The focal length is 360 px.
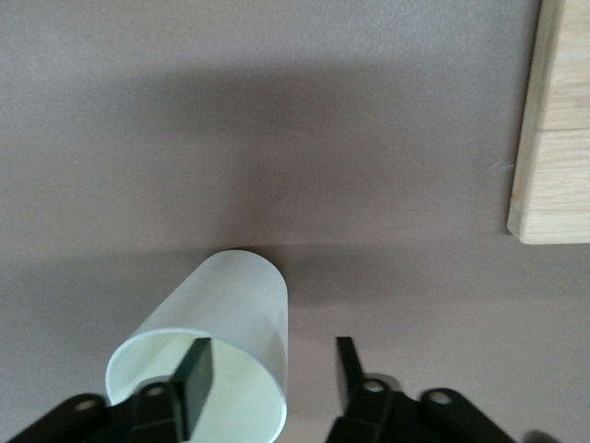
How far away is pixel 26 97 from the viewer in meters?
0.183

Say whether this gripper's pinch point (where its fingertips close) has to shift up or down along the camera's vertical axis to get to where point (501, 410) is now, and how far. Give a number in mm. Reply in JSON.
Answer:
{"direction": "down", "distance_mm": 66}

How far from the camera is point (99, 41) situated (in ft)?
0.554

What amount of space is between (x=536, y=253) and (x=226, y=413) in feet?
0.587

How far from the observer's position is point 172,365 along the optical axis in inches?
6.98

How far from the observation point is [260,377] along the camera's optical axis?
0.560ft

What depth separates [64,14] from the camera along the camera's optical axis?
0.165 m

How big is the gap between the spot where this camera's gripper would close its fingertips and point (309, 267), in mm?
58

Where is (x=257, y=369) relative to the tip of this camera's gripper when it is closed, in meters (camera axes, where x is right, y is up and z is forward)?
(-0.009, -0.012, 0.011)

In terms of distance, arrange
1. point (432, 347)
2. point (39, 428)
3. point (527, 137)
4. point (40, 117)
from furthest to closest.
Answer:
point (432, 347) > point (40, 117) > point (527, 137) > point (39, 428)

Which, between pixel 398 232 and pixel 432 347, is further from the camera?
pixel 432 347

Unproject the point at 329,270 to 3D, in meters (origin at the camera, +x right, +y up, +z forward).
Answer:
(0.019, -0.028, 0.207)

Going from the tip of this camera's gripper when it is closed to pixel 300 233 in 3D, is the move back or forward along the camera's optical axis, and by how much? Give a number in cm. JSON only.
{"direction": "forward", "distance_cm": 3.6}

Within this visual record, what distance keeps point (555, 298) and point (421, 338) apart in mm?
77

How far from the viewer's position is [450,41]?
0.155 meters

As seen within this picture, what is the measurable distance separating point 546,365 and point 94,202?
0.290 meters

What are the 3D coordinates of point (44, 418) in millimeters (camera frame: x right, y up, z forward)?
(-71, -55, 100)

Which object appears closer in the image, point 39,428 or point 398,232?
point 39,428

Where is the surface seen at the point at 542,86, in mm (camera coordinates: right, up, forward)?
(104, 58, 149)

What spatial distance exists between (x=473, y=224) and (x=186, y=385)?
0.156m

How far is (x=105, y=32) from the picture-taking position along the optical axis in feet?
0.547

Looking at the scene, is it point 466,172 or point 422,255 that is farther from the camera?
point 422,255

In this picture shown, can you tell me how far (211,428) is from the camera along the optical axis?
0.158 metres

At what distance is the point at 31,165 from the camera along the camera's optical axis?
7.82 inches

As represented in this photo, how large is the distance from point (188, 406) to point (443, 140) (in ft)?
0.516

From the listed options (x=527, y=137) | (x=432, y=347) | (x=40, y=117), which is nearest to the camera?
(x=527, y=137)

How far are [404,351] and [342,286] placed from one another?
6.2 centimetres
